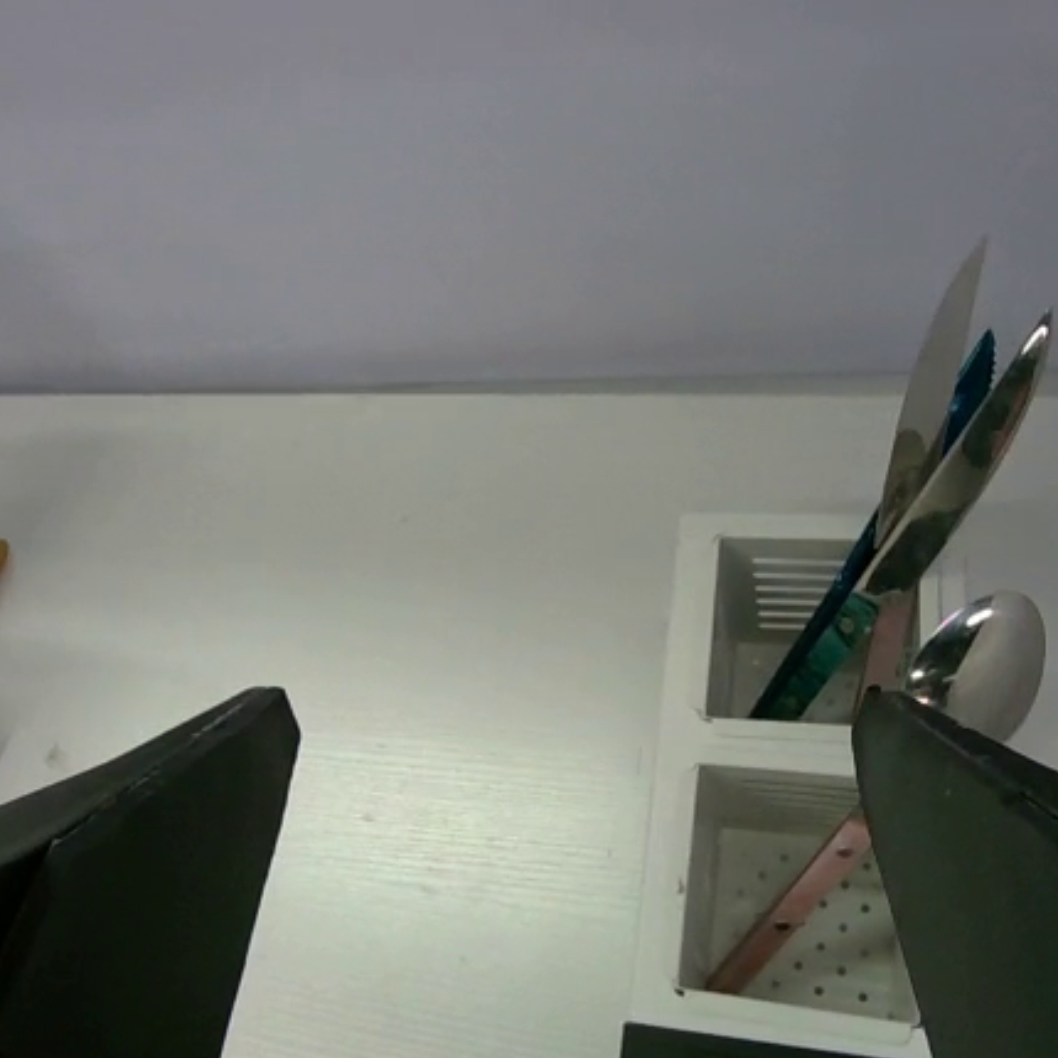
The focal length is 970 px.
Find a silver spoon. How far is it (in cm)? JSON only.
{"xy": [975, 660], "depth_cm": 29.7}
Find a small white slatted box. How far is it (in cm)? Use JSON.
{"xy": [700, 803], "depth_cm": 34.0}
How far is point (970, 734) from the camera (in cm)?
11.6
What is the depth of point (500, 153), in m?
0.47
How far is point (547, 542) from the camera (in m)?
0.55
